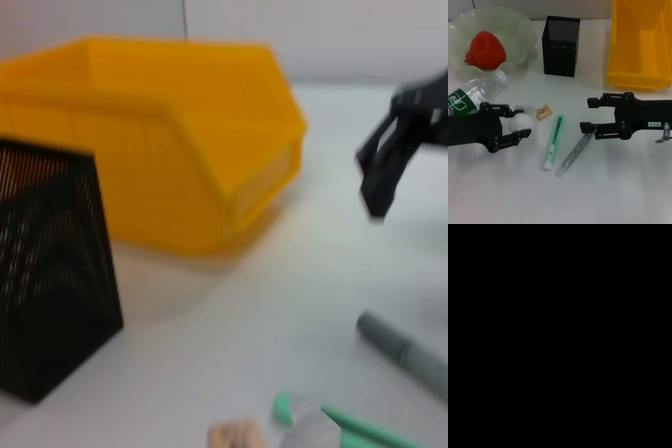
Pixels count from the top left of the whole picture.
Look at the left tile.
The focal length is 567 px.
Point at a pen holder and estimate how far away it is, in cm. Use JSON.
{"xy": [20, 271], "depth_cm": 26.8}
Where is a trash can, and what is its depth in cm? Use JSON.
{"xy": [150, 140], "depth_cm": 37.1}
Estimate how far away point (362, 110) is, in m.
0.69
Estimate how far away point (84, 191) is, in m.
0.29
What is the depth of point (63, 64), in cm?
49.9
